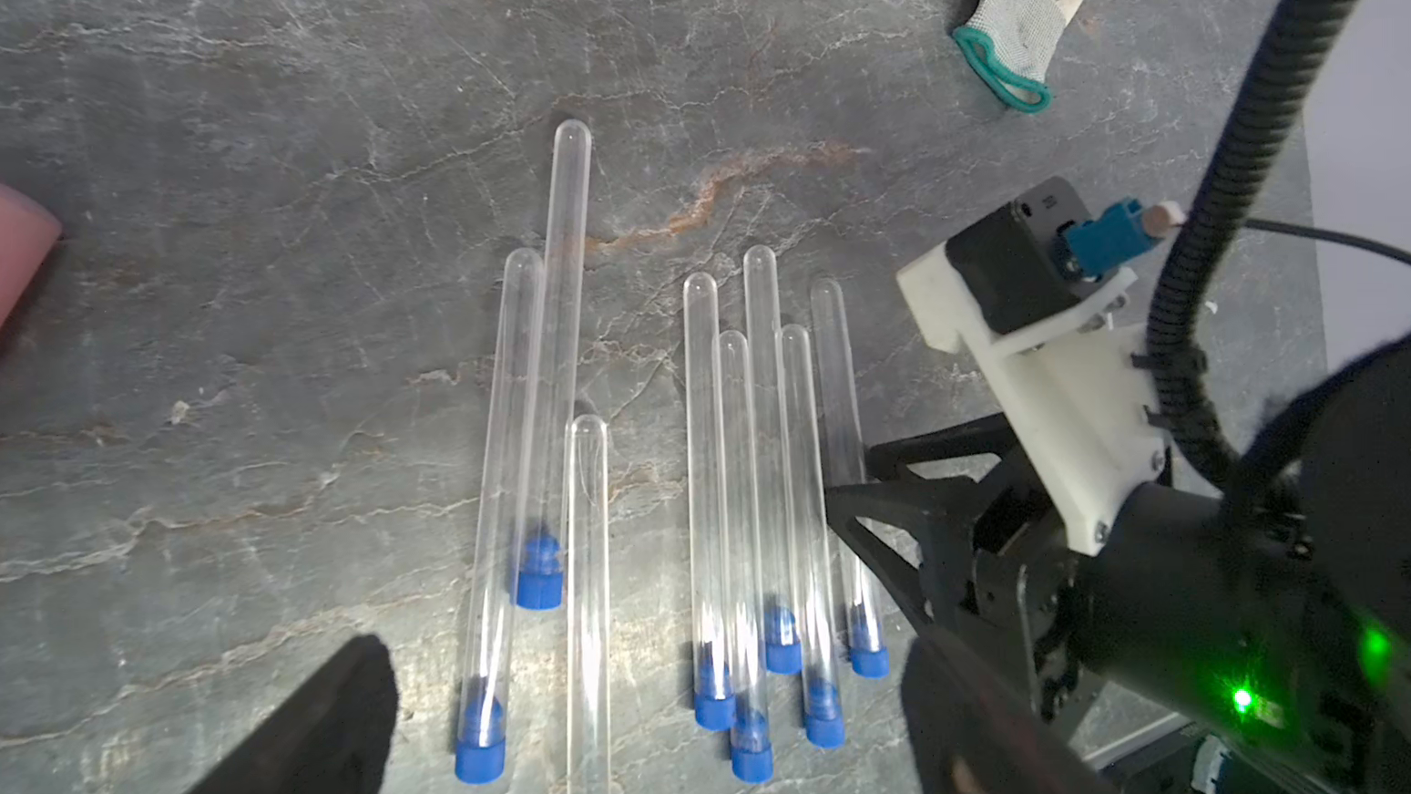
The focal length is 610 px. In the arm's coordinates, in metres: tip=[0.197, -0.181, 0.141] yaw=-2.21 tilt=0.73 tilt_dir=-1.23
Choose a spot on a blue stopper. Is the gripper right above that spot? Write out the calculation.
Blue stopper: pixel (540, 565)
Where the gripper would land: (468, 528)
Offset right in the picture ≈ 0.022 m
Offset up in the picture ≈ -0.011 m
Picture right, in the arm's axes = (cos(yaw), sin(yaw)) = (cos(-2.21), sin(-2.21)) = (-0.597, -0.803)
Picture up, in the arm's axes = (-sin(yaw), cos(yaw)) = (0.803, -0.597)
Move = offset right × picture right + offset up × picture up = 0.022 × (-0.597, -0.803) + (-0.011) × (0.803, -0.597) = (-0.022, -0.011) m
New position = tip + move = (0.197, -0.181) + (-0.022, -0.011) = (0.175, -0.192) m
Distance to move = √((-0.022)² + (-0.011)²) = 0.025 m
Lined up (within 0.02 m)? 0.025 ≥ 0.02, so no
